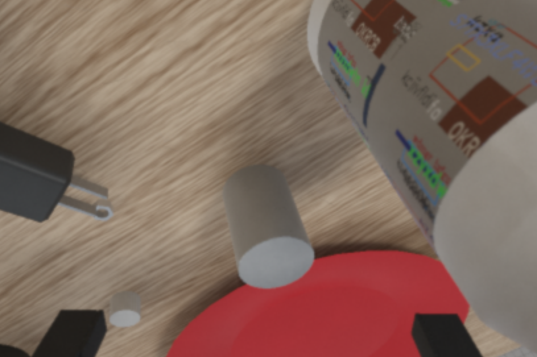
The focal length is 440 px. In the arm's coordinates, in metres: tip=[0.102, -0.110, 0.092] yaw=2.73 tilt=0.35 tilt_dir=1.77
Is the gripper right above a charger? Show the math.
Charger: pixel (12, 170)
Going straight down, the gripper lands at: (224, 165)
Offset right in the picture ~ -0.086 m
Offset up in the picture ~ 0.028 m
Picture right, in the arm's axes = (cos(yaw), sin(yaw)) = (cos(2.73), sin(2.73)) = (-0.916, 0.400)
Picture up, in the arm's axes = (-sin(yaw), cos(yaw)) = (-0.400, -0.916)
Move = offset right * picture right + offset up * picture up = -0.086 * (-0.916, 0.400) + 0.028 * (-0.400, -0.916) = (0.068, -0.060) m
Target = tip + move = (0.102, -0.110) + (0.068, -0.060) = (0.170, -0.170) m
Length of the move = sqrt(0.068**2 + (-0.060)**2) = 0.091 m
Lined up (within 0.02 m)? 0.091 >= 0.02, so no
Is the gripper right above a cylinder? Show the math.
Cylinder: pixel (265, 228)
Going straight down, the gripper lands at: (224, 165)
Offset right in the picture ~ 0.012 m
Offset up in the picture ~ -0.002 m
Picture right, in the arm's axes = (cos(yaw), sin(yaw)) = (cos(2.73), sin(2.73)) = (-0.916, 0.400)
Picture up, in the arm's axes = (-sin(yaw), cos(yaw)) = (-0.400, -0.916)
Move = offset right * picture right + offset up * picture up = 0.012 * (-0.916, 0.400) + (-0.002) * (-0.400, -0.916) = (-0.010, 0.007) m
Target = tip + move = (0.102, -0.110) + (-0.010, 0.007) = (0.092, -0.103) m
Length of the move = sqrt((-0.010)**2 + 0.007**2) = 0.012 m
Lined up (within 0.02 m)? 0.012 < 0.02, so yes
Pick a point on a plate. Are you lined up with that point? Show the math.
Plate: pixel (309, 339)
Going straight down, the gripper lands at: (224, 165)
Offset right in the picture ~ 0.060 m
Offset up in the picture ~ -0.181 m
Picture right, in the arm's axes = (cos(yaw), sin(yaw)) = (cos(2.73), sin(2.73)) = (-0.916, 0.400)
Picture up, in the arm's axes = (-sin(yaw), cos(yaw)) = (-0.400, -0.916)
Move = offset right * picture right + offset up * picture up = 0.060 * (-0.916, 0.400) + (-0.181) * (-0.400, -0.916) = (0.017, 0.190) m
Target = tip + move = (0.102, -0.110) + (0.017, 0.190) = (0.119, 0.080) m
Length of the move = sqrt(0.017**2 + 0.190**2) = 0.191 m
Lined up (within 0.02 m)? 0.191 >= 0.02, so no
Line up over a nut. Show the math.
Nut: pixel (103, 206)
Going straight down, the gripper lands at: (224, 165)
Offset right in the picture ~ -0.062 m
Offset up in the picture ~ -0.013 m
Picture right, in the arm's axes = (cos(yaw), sin(yaw)) = (cos(2.73), sin(2.73)) = (-0.916, 0.400)
Picture up, in the arm's axes = (-sin(yaw), cos(yaw)) = (-0.400, -0.916)
Move = offset right * picture right + offset up * picture up = -0.062 * (-0.916, 0.400) + (-0.013) * (-0.400, -0.916) = (0.062, -0.013) m
Target = tip + move = (0.102, -0.110) + (0.062, -0.013) = (0.164, -0.123) m
Length of the move = sqrt(0.062**2 + (-0.013)**2) = 0.063 m
Lined up to begin with (within 0.02 m)? 0.063 >= 0.02, so no
